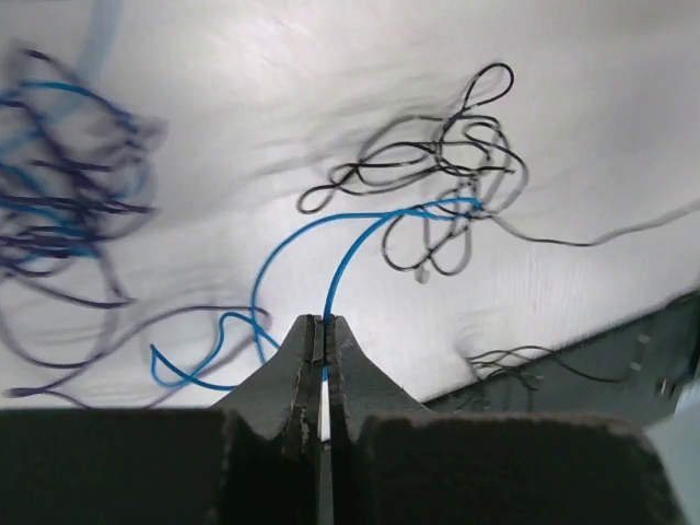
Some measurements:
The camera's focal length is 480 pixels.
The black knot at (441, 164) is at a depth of 220 mm.
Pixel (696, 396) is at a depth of 425 mm.
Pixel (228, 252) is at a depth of 198 mm.
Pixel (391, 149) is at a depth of 207 mm.
